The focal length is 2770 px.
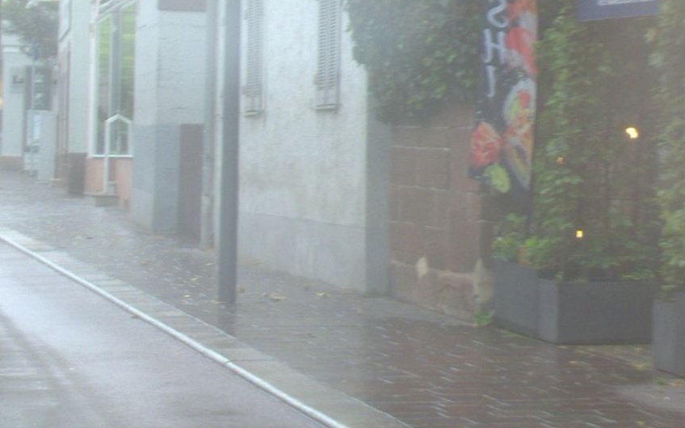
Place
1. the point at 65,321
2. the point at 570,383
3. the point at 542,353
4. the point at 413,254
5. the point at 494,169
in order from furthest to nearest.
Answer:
1. the point at 413,254
2. the point at 65,321
3. the point at 494,169
4. the point at 542,353
5. the point at 570,383

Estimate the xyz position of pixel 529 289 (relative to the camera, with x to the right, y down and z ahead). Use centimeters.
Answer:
(119, 48, 1759)

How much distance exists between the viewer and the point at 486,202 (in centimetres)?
1867

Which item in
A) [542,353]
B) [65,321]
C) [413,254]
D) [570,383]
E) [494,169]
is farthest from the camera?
[413,254]

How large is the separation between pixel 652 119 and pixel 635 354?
2396 mm

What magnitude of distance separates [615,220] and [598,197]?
1.44 m

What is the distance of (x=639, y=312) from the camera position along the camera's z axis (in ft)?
55.3

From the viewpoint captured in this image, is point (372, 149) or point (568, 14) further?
point (372, 149)

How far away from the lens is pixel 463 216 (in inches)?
756

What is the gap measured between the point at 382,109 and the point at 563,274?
4.39m

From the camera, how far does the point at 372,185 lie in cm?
2186

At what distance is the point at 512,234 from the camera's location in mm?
18313

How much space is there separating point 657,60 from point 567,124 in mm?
1231

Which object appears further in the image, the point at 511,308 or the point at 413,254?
the point at 413,254

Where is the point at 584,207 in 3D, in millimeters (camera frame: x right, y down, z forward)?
(1517, -44, 17347)

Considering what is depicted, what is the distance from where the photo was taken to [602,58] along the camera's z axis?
16.8 m

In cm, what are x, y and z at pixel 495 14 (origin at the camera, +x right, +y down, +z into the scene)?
(101, -130, 1818)

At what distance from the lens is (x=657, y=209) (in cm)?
1697

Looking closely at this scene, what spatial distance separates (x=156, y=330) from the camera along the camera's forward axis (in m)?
18.6

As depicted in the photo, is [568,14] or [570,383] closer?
[570,383]

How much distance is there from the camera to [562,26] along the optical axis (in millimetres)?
17749

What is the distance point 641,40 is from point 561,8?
3.56 feet

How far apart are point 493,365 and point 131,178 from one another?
24501 millimetres
